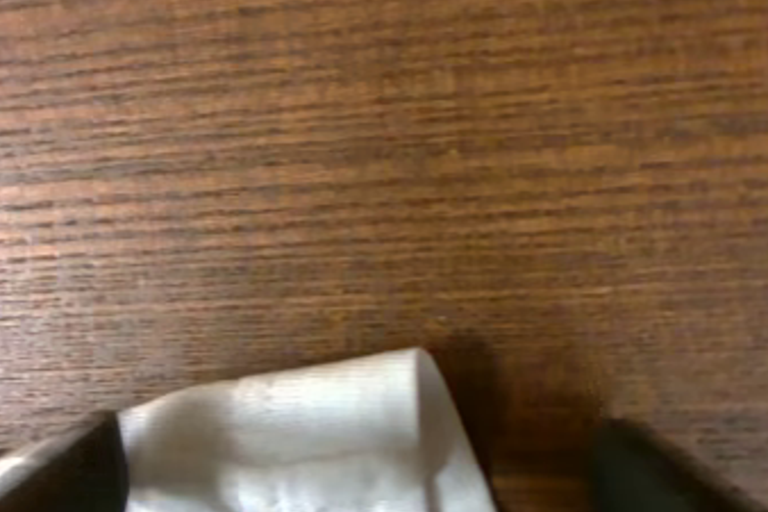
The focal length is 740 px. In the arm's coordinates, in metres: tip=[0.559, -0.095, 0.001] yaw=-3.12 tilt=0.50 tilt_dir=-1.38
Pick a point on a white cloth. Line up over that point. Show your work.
White cloth: pixel (310, 488)
Going straight down, the gripper lands at: (379, 438)
Offset right in the picture: about -0.010 m
Offset up in the picture: about -0.007 m
Picture right, in the arm's axes = (cos(yaw), sin(yaw)) = (cos(-3.12), sin(-3.12)) = (-1.000, -0.022)
Picture up, in the arm's axes = (-sin(yaw), cos(yaw)) = (0.022, -1.000)
Move = offset right * picture right + offset up * picture up = -0.010 * (-1.000, -0.022) + (-0.007) * (0.022, -1.000) = (0.010, 0.007) m
Goal = tip + move = (0.559, -0.095) + (0.010, 0.007) = (0.569, -0.088) m
Distance to move = sqrt(0.010^2 + 0.007^2) = 0.012 m
Already lined up (within 0.02 m)? 0.012 < 0.02, so yes
